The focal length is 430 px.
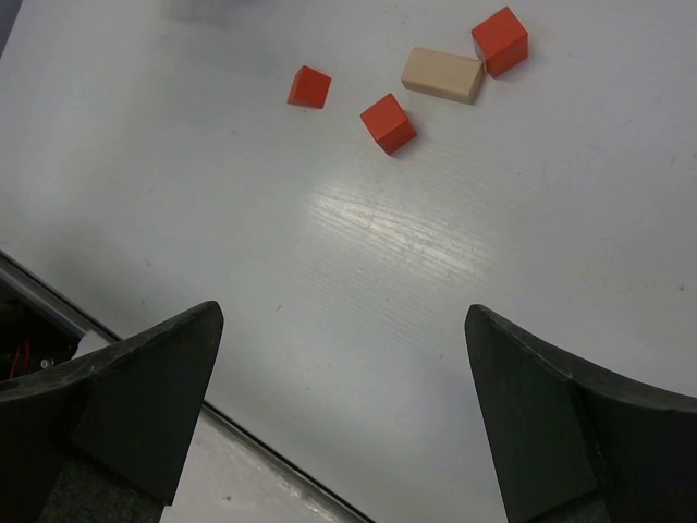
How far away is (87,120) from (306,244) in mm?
338

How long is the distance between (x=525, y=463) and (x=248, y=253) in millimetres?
330

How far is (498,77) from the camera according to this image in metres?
0.33

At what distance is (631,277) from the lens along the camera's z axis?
0.28 m

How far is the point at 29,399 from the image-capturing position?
0.07 meters

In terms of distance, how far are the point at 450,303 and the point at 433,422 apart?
0.09 meters

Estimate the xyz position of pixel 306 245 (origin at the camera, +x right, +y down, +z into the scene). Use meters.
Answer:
(-0.045, -0.011, 0.370)

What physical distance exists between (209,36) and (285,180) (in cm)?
19.3

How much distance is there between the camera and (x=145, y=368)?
3.88 inches

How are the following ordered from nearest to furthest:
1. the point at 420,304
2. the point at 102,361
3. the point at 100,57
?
the point at 102,361, the point at 420,304, the point at 100,57

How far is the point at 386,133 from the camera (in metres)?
0.32

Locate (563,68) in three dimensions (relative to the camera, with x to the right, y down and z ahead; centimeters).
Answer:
(15.1, -13.9, 31.0)

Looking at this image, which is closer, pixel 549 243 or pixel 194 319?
pixel 194 319

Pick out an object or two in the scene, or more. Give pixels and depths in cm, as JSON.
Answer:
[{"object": "tan bar", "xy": [442, 74], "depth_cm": 32.8}, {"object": "red cube", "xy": [309, 86], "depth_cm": 37.7}]

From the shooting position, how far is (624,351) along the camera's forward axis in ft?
0.90

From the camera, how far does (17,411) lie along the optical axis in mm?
62

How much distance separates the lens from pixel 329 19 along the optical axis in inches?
15.39

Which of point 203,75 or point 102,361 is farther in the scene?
point 203,75
